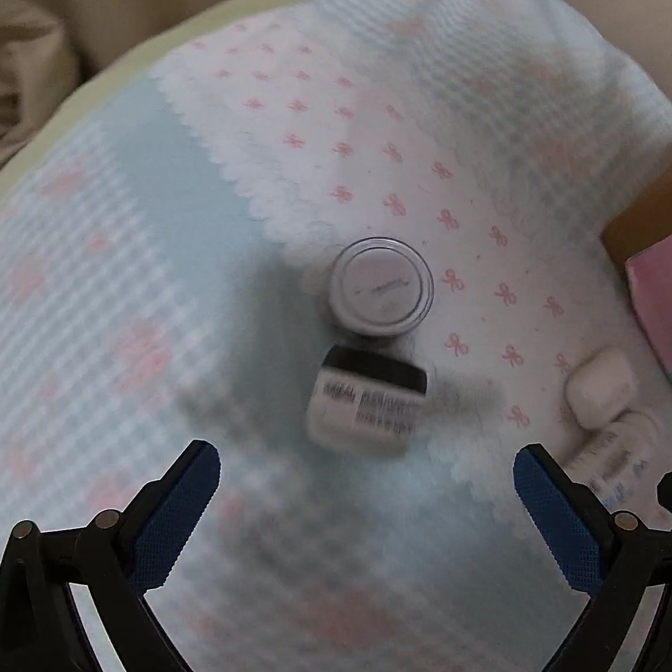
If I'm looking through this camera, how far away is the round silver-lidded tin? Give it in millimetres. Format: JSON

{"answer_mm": 171}

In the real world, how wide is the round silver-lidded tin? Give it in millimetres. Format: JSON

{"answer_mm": 52}

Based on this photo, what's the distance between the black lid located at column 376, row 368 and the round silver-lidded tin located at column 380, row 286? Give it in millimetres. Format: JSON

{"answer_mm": 42}

